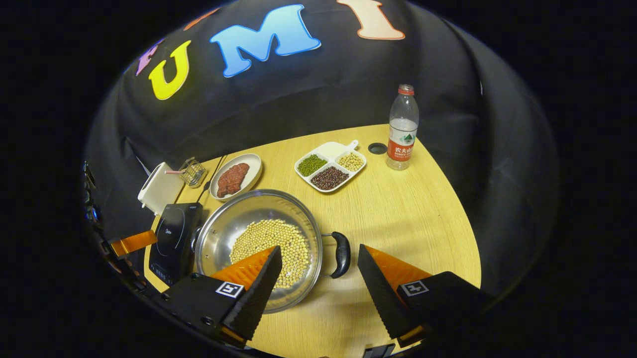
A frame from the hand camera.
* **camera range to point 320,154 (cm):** 41.1
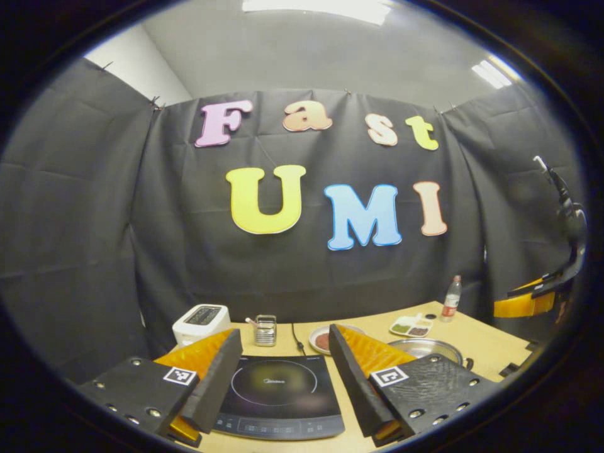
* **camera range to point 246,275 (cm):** 82.7
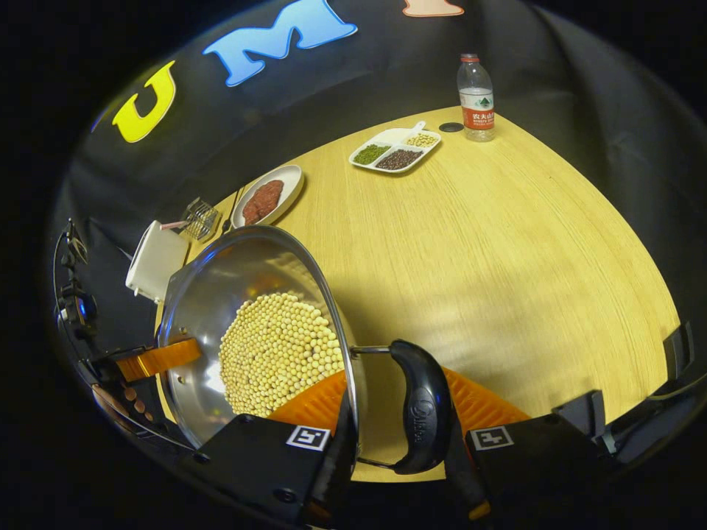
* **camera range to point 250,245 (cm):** 18.5
